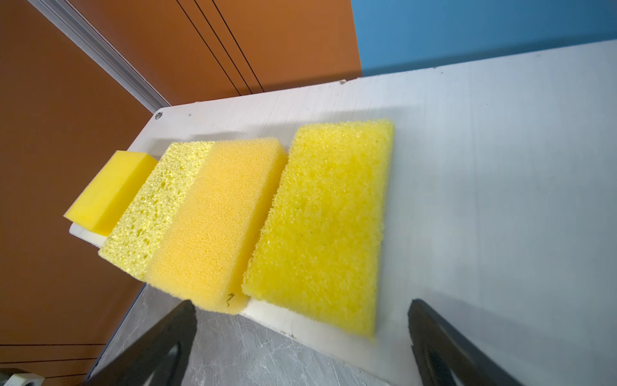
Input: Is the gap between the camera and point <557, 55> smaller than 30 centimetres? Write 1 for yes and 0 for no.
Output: 1
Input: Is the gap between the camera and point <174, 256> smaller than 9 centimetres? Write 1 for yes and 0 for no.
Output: 0
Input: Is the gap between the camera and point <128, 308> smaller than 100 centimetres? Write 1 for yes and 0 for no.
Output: 1
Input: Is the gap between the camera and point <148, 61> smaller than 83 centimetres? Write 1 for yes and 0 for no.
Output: 1
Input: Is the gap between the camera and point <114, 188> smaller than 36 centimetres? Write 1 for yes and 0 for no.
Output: 1
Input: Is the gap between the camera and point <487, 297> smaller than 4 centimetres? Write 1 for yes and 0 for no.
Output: 0
